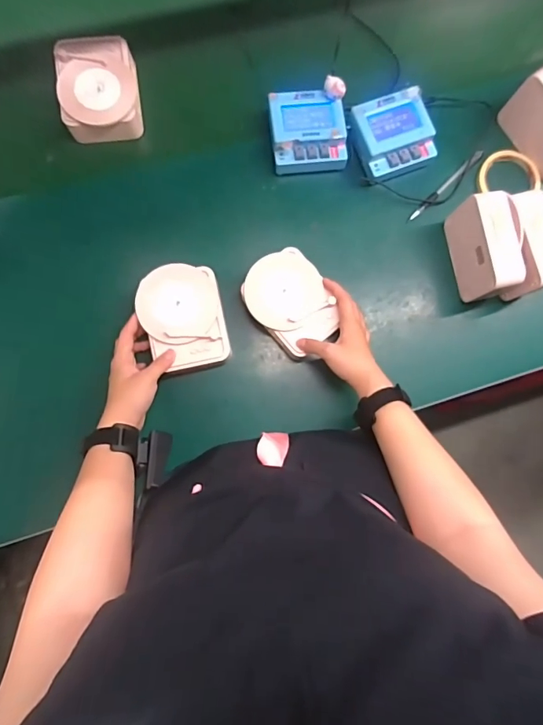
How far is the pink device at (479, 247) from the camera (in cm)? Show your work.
Opposite edges: (471, 195), (496, 293)
Physical size across the line of sight ~ 13.9 cm
Size in pixels = sqrt((496 - 471)**2 + (293 - 195)**2) = 101 px
Focal length ~ 440 px
Depth = focal length * physical size / size in pixels = 440 * 13.9 / 101 = 60.6 cm
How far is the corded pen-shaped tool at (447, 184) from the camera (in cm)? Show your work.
Opposite edges: (408, 221), (483, 153)
Physical size across the line of sight ~ 14.9 cm
Size in pixels = sqrt((483 - 408)**2 + (221 - 153)**2) = 101 px
Depth = focal length * physical size / size in pixels = 440 * 14.9 / 101 = 64.9 cm
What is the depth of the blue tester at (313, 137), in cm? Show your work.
Opposite edges: (307, 90), (307, 173)
Physical size across the line of sight ~ 11.7 cm
Size in pixels = 173 - 90 = 83 px
Depth = focal length * physical size / size in pixels = 440 * 11.7 / 83 = 62.0 cm
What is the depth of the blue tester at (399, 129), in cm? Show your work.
Opposite edges: (355, 148), (432, 122)
Physical size across the line of sight ~ 11.6 cm
Size in pixels = sqrt((432 - 355)**2 + (148 - 122)**2) = 81 px
Depth = focal length * physical size / size in pixels = 440 * 11.6 / 81 = 63.0 cm
